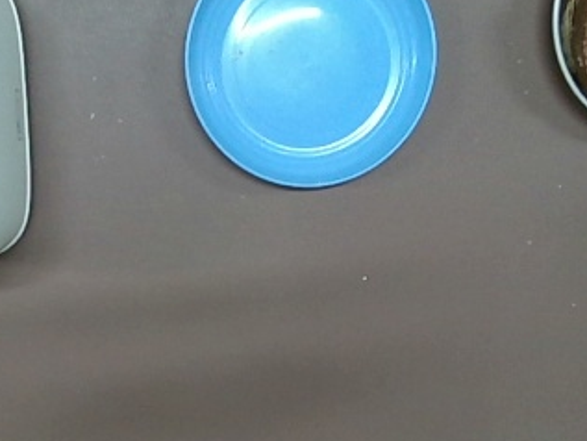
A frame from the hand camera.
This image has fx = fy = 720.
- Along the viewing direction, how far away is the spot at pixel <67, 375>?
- 0.617 m
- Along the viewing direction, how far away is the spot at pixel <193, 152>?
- 0.605 m
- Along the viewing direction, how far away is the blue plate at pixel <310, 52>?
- 0.598 m
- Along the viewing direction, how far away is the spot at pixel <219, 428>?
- 0.646 m
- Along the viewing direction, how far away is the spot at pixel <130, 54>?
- 0.585 m
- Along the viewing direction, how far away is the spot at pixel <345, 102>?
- 0.607 m
